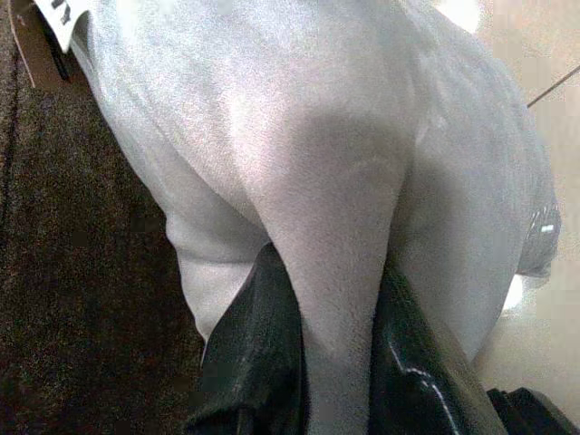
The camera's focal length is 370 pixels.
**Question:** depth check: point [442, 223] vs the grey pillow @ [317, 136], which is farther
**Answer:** point [442, 223]

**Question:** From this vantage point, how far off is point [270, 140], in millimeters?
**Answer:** 67 mm

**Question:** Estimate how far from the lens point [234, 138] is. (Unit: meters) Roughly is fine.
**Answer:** 0.07 m

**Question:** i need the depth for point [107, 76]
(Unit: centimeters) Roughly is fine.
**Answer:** 9 cm

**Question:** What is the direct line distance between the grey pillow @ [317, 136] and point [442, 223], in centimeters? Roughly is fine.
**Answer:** 6 cm

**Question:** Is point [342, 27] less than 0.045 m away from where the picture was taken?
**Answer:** no

